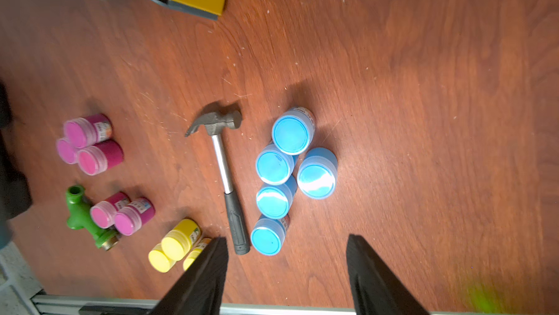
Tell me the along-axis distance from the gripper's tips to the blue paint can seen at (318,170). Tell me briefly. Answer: Around 7.5 centimeters forward.
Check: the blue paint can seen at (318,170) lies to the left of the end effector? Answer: No.
